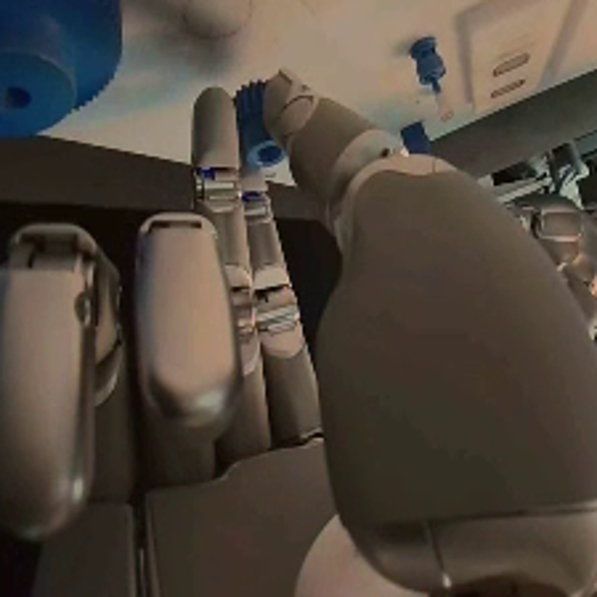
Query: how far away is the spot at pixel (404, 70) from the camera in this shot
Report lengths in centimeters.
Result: 16.6 cm
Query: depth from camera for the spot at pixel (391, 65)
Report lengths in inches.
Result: 6.2 in
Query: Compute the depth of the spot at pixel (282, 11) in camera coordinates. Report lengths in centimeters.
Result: 10.6 cm
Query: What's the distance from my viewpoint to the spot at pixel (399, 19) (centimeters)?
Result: 12.5 cm
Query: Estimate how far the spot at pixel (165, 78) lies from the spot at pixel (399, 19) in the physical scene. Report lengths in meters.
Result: 0.097 m
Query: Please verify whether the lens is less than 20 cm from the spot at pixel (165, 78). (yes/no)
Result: Yes
